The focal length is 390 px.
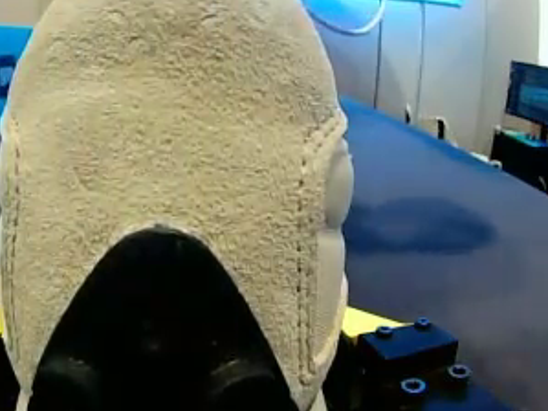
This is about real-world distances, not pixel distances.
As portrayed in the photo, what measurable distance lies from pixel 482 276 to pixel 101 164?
0.223 m

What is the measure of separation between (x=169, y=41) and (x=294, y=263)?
4.9 cm

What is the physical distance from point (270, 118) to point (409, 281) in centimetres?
16.1

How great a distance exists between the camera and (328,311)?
0.274 feet

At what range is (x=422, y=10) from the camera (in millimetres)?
1906

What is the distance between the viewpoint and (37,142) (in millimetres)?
64

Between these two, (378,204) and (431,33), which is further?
(431,33)

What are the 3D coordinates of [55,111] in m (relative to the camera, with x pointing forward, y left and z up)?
(0.065, 0.042, 0.018)

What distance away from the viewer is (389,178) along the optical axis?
1.218 feet

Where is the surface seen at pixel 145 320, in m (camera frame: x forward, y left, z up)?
(0.061, 0.021, -0.020)

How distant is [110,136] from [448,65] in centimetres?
246.4

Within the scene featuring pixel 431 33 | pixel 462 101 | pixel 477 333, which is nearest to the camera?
pixel 477 333

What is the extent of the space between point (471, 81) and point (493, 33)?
0.384 meters

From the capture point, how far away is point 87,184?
0.214ft

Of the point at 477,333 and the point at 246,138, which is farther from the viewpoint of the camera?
the point at 477,333

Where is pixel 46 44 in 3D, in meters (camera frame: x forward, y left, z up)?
(0.064, 0.046, 0.033)

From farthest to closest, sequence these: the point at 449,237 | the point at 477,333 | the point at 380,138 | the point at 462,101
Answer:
the point at 462,101 → the point at 380,138 → the point at 449,237 → the point at 477,333

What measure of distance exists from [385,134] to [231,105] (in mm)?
546

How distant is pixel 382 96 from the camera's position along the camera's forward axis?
2199mm

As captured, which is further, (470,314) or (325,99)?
(470,314)

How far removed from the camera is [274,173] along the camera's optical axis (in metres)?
0.074

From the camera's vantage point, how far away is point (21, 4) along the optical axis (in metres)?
1.955

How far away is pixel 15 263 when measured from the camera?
6.4 centimetres
